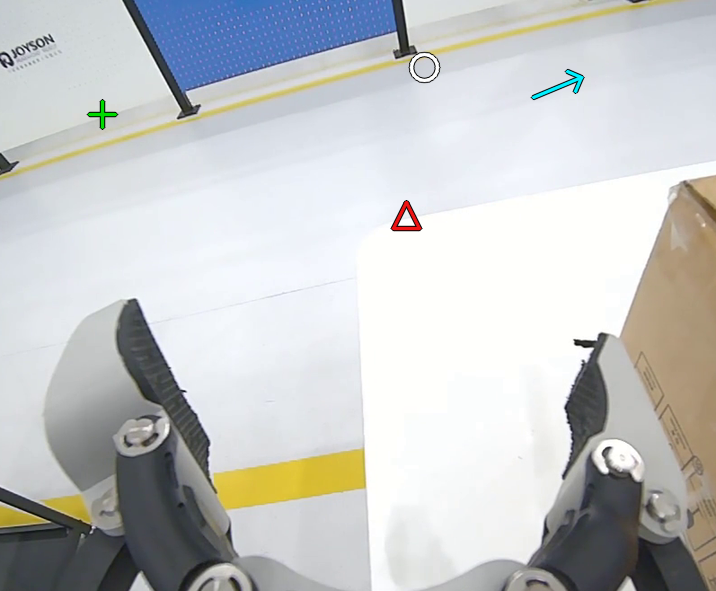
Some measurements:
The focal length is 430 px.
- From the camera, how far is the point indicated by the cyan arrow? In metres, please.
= 2.0
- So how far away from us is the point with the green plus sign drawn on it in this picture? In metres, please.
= 2.8
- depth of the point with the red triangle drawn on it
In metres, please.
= 1.6
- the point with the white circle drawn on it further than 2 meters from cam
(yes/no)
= Yes.
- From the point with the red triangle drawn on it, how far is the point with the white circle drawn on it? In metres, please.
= 1.3
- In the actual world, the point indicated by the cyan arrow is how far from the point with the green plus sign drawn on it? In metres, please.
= 2.8
